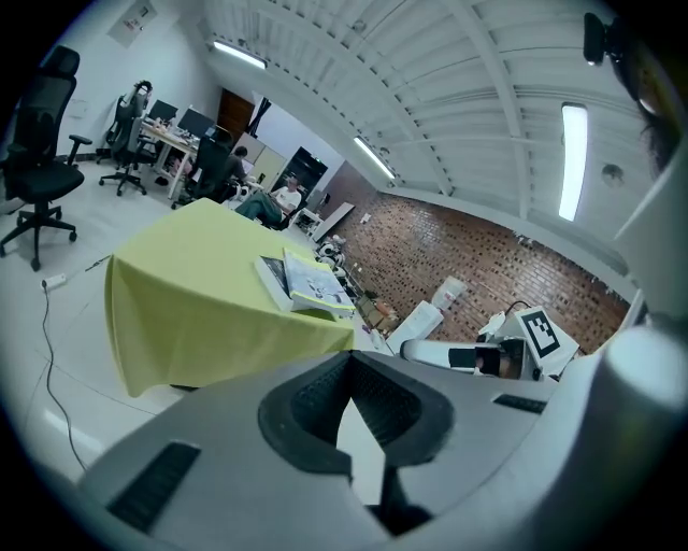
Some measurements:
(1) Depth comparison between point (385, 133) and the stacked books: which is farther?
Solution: Point (385, 133).
